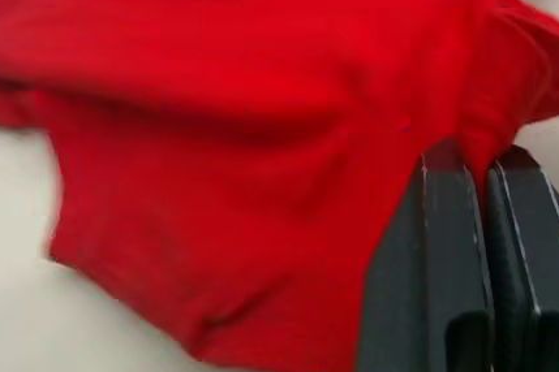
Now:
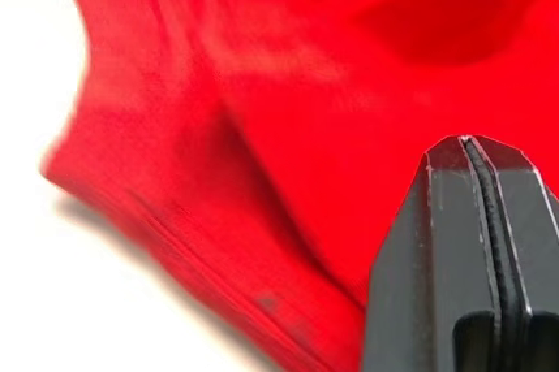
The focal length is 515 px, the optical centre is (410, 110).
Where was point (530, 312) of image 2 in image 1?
on the gripper
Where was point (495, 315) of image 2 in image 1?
on the gripper
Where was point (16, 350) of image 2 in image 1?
out of view
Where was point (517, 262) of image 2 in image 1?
on the gripper
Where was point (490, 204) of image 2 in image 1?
on the gripper
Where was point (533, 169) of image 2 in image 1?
on the gripper
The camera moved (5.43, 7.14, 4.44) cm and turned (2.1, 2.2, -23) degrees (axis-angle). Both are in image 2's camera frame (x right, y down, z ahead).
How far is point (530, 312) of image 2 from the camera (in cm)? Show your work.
Match in image 1: it moves with the camera, so can't triangulate
Depth ~ 5.5 cm
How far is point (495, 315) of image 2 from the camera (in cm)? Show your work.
Match in image 1: it moves with the camera, so can't triangulate
Depth ~ 5.7 cm
